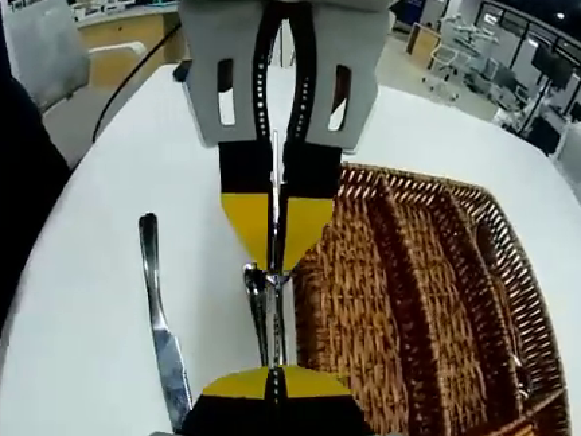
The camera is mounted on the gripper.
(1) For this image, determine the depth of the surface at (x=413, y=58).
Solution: 4013 millimeters.
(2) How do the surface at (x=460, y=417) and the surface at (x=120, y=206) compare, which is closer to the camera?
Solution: The surface at (x=460, y=417).
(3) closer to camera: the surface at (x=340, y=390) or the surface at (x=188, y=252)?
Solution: The surface at (x=340, y=390).
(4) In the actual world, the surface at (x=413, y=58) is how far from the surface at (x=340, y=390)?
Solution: 5296 millimeters.
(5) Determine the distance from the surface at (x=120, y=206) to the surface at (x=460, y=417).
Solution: 369 millimeters.
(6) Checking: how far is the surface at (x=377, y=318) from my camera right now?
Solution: 210 millimeters.
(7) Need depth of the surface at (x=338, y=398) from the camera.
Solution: 73 millimeters.
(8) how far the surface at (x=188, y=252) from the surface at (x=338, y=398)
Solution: 188 millimeters.
